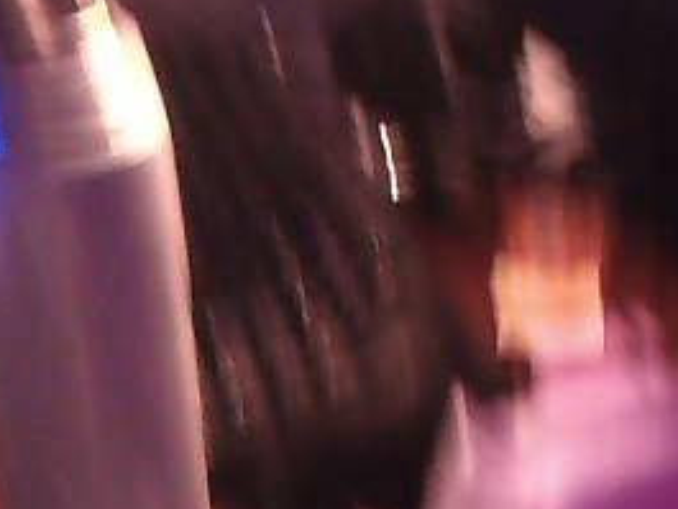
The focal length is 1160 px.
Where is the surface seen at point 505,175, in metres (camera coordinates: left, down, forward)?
(-0.097, -0.047, 0.684)

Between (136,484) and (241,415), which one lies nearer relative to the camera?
(136,484)

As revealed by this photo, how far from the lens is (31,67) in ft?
1.058

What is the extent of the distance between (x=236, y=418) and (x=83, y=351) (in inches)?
5.08

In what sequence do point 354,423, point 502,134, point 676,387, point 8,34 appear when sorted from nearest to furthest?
point 8,34 → point 676,387 → point 354,423 → point 502,134

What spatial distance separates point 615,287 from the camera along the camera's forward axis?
23.89 inches

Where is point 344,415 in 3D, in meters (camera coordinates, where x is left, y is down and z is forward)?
(-0.001, 0.061, 0.447)

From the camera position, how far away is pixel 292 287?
55.4 cm

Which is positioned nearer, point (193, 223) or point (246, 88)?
point (193, 223)

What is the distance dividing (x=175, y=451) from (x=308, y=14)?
2.080 ft

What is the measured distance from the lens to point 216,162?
69.3 cm

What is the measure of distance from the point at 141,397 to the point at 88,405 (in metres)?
0.015

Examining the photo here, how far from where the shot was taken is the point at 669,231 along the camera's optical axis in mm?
651

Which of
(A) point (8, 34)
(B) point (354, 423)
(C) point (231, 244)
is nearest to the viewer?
(A) point (8, 34)

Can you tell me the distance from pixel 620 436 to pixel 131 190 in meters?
0.155

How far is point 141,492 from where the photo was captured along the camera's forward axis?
369 millimetres

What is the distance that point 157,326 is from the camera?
352 millimetres

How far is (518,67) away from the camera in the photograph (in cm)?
74.4

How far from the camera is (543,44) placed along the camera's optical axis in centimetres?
75.9

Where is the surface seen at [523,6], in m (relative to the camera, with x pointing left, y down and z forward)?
(-0.119, -0.160, 0.768)

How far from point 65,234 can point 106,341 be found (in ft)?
0.114

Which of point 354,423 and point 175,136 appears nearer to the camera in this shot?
point 354,423

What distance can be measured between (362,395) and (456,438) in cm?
10.6
